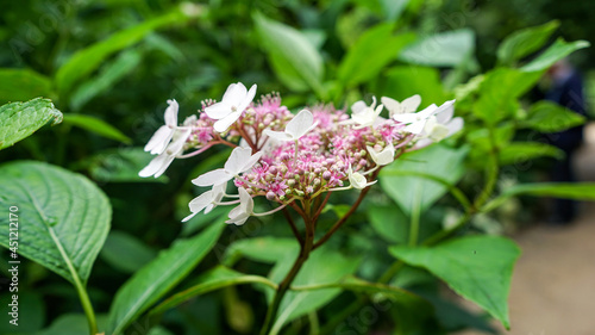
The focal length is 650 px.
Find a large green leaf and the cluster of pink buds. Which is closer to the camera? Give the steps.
Large green leaf: pixel (108, 49), depth ≈ 47.4 cm
Cluster of pink buds: pixel (292, 147), depth ≈ 29.6 cm
Depths: 29.6 < 47.4
Closer: cluster of pink buds
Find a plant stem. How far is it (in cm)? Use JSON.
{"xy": [292, 272], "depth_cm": 32.4}
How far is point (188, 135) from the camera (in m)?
0.31
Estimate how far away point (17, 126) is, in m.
0.28
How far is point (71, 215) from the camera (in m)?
0.37
